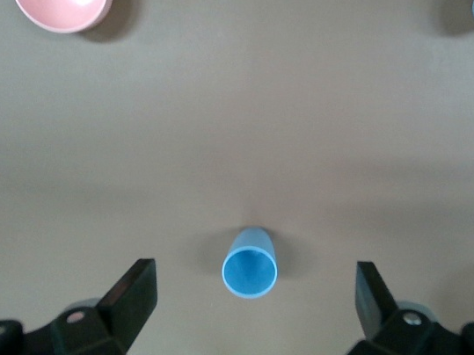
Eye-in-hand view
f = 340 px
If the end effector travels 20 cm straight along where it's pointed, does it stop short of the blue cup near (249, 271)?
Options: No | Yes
Yes

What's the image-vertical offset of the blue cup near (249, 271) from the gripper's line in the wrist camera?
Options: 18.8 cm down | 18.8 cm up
18.8 cm down

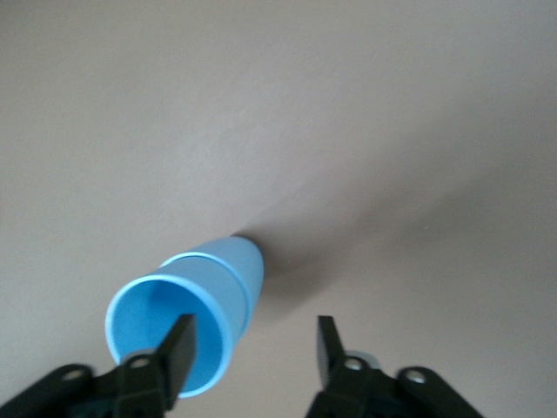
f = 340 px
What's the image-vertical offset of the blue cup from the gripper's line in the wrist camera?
1.3 cm up

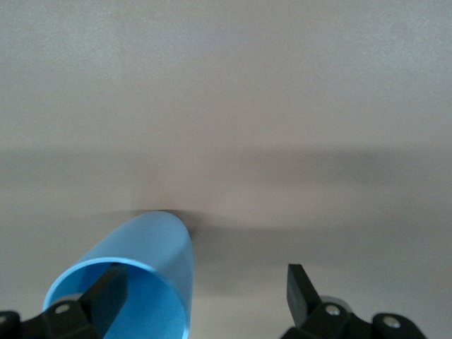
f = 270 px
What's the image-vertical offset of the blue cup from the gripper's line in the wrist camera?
1.0 cm up

